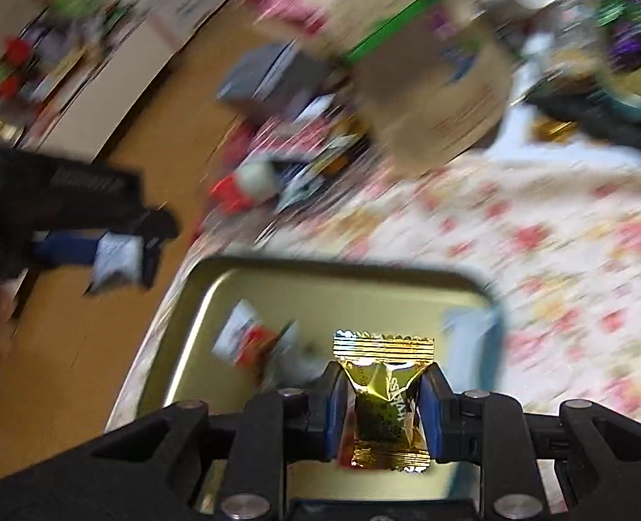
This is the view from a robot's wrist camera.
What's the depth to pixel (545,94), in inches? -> Pixel (545,94) lies at roughly 13.7 inches from the camera.
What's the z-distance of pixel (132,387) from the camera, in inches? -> The estimated depth of pixel (132,387) from the camera is 18.2 inches.
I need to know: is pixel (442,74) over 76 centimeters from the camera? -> Nope
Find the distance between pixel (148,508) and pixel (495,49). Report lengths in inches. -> The direct distance between pixel (148,508) and pixel (495,49) works out to 17.3 inches.
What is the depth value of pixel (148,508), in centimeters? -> Pixel (148,508) is at a depth of 5.5 centimeters.
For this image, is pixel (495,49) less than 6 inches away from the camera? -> Nope
